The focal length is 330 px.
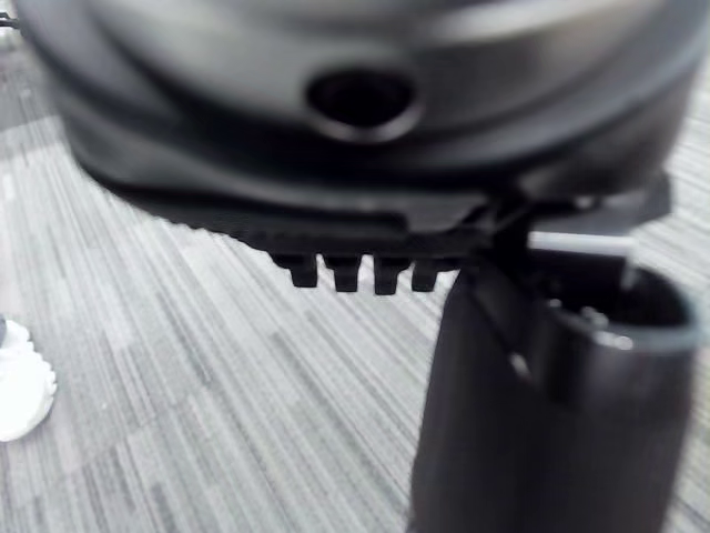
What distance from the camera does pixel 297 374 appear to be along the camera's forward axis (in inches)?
22.04

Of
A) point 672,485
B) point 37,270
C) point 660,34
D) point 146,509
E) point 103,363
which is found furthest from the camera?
point 37,270

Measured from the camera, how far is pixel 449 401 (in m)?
0.06

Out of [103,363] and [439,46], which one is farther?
[103,363]

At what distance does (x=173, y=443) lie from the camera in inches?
19.72

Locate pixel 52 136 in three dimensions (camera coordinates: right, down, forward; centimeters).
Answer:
(-105.0, -49.9, 107.0)

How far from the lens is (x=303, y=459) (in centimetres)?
48.3

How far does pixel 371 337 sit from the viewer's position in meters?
0.60

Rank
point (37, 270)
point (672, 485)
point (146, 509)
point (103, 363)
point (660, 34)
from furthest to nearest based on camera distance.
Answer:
point (37, 270), point (103, 363), point (146, 509), point (672, 485), point (660, 34)

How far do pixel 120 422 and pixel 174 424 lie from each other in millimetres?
88

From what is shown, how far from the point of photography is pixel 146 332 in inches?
24.31

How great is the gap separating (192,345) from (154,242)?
0.31m

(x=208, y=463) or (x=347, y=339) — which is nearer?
(x=208, y=463)

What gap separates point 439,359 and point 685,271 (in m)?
0.86

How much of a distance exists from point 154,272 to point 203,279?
113 mm

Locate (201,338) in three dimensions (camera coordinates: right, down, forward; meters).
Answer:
(-0.310, 0.094, 0.606)

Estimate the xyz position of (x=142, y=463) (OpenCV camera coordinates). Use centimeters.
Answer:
(-33.5, 25.9, 48.5)

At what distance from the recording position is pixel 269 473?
47.4 centimetres

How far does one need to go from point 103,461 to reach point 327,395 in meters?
0.34

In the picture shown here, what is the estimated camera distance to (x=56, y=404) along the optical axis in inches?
21.22

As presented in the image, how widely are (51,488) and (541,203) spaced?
0.71 metres

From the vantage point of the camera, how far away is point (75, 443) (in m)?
0.50
